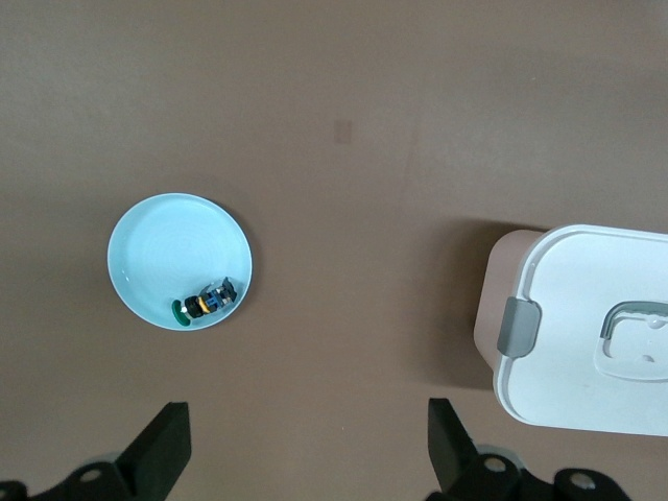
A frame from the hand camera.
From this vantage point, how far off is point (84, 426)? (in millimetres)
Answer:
581 mm.
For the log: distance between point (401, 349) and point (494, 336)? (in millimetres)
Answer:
151 mm.
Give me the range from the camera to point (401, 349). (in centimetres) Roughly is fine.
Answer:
59 cm.
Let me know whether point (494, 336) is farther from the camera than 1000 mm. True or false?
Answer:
False.
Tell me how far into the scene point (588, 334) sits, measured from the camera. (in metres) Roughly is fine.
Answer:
0.44 m.
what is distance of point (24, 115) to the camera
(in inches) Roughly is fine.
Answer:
20 in.
